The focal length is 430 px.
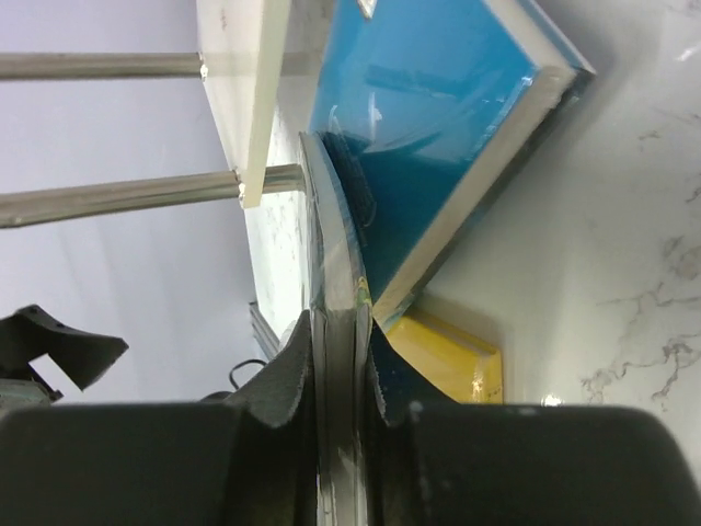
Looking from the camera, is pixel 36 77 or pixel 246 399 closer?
pixel 246 399

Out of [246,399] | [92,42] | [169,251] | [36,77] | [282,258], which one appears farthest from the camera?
[169,251]

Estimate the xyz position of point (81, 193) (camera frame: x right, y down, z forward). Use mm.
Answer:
(-208, -55, 331)

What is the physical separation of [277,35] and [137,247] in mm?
605

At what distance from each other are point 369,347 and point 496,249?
11.2 cm

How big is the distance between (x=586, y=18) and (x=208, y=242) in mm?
743

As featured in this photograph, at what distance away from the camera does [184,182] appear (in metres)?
0.361

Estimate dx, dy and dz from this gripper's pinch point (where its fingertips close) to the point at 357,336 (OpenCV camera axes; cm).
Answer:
(0.4, -0.3, -4.7)

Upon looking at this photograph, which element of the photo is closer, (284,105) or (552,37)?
(552,37)

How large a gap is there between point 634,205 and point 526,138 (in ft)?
0.133

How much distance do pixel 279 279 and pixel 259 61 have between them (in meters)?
0.363

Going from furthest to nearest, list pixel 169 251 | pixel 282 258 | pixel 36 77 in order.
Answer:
pixel 169 251 > pixel 282 258 > pixel 36 77

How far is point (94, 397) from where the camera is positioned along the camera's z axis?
0.779 m

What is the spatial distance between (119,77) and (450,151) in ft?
1.292

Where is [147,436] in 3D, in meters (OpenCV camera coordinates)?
(-0.015, 0.013, 0.033)

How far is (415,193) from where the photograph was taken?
18.9 centimetres

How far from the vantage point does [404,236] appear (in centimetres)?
20.1

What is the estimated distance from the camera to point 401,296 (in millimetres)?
241

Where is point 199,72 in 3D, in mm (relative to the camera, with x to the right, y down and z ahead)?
(-155, -199, 444)

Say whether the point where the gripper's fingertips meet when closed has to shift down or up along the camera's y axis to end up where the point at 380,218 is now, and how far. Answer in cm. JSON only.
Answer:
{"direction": "up", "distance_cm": 4.4}

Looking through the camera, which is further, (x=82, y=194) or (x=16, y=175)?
(x=16, y=175)

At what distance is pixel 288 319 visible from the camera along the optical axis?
23.29 inches

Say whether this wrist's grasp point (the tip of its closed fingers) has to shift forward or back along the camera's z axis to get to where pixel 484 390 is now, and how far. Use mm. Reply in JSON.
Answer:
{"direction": "forward", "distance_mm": 56}

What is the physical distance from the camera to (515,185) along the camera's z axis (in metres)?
0.179

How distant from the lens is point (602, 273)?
0.151m

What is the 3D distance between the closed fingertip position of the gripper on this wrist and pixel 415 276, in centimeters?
8.6

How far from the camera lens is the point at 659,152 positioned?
0.126 m
